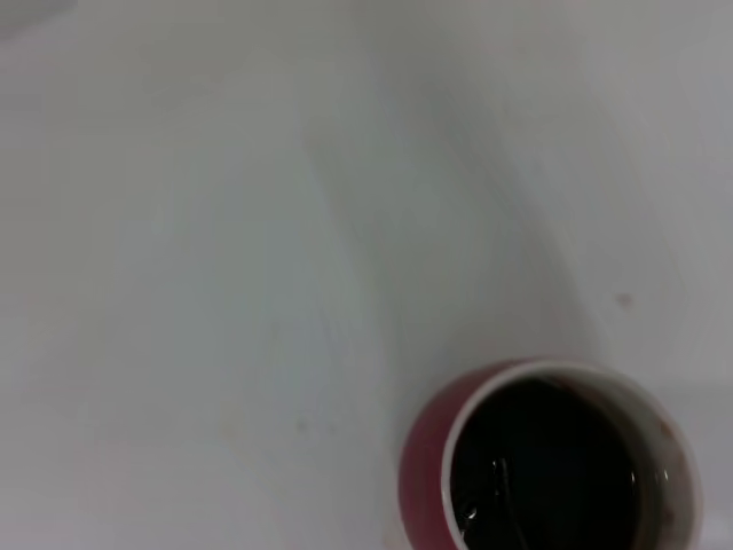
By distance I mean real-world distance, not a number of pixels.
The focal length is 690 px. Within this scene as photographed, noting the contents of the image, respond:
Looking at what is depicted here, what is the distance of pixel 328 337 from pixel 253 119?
4.27 inches

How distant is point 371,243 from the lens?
311 millimetres

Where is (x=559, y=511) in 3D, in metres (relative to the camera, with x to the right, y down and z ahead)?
(0.070, 0.089, 0.266)

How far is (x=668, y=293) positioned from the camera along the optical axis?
314 mm

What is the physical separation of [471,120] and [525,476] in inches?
6.43

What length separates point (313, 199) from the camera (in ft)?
1.03

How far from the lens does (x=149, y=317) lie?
0.970ft

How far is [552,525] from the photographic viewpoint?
266 millimetres

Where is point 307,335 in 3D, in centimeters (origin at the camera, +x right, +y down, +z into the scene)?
(-2.9, 2.5, 29.8)

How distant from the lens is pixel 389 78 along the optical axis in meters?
0.33

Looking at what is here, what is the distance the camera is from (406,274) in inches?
12.12

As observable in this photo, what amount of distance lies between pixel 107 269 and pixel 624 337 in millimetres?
227

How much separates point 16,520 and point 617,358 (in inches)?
9.98

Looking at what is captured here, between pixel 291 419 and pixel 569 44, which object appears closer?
pixel 291 419

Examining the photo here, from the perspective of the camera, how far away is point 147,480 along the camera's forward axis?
278mm

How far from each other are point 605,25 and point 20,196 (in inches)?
11.35

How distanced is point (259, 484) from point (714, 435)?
0.631ft

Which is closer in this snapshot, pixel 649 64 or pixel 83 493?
pixel 83 493

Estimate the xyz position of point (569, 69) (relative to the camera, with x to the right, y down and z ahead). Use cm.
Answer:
(9.5, -10.1, 34.1)

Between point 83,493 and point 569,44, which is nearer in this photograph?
point 83,493

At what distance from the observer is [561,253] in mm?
316
